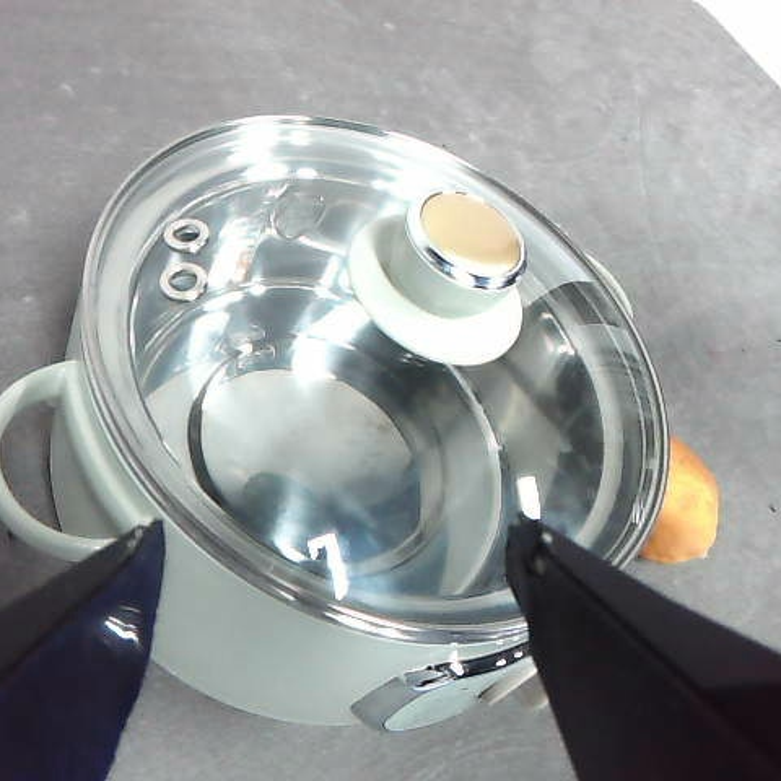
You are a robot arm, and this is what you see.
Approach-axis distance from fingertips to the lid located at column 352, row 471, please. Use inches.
9.4 in
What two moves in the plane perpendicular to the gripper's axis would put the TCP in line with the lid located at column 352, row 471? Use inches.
right 0.3 in, down 4.1 in
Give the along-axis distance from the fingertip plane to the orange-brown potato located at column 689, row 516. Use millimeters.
249 mm
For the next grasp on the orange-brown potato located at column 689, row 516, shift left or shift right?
right
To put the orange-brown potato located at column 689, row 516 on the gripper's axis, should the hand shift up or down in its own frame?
down
